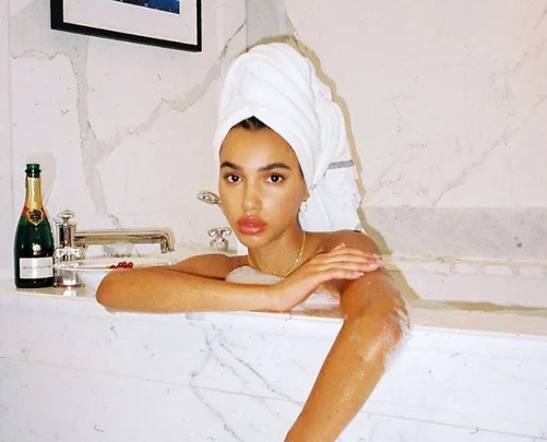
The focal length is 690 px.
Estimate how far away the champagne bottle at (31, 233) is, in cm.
140.3
